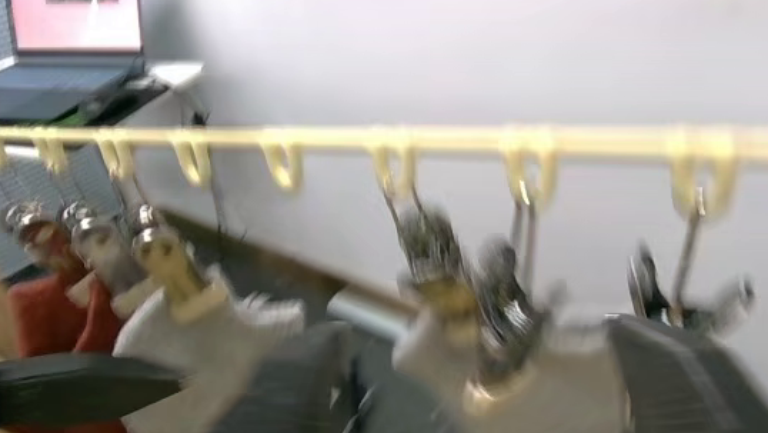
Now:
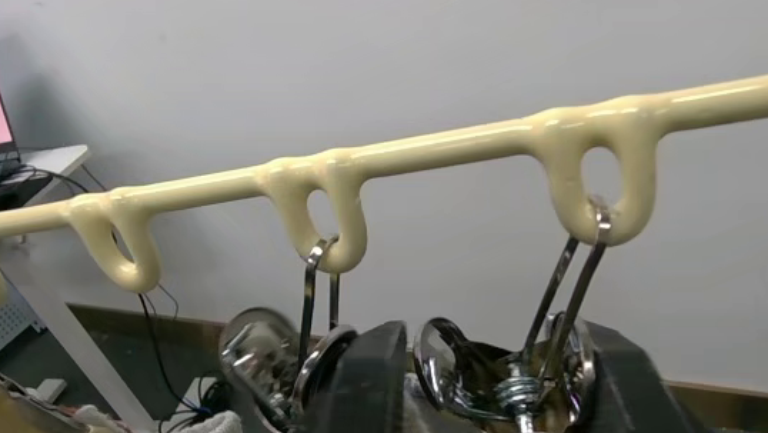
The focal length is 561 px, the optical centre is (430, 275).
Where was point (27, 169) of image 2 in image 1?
[149, 76]
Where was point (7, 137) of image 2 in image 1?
[137, 43]
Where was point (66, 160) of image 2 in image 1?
[184, 74]
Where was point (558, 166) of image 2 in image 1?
moved
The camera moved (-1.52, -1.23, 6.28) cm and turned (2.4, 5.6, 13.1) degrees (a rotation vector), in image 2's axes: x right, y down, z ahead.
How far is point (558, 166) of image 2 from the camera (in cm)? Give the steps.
In image 1: it moved, so can't triangulate
Depth by eye ≈ 10.0 cm
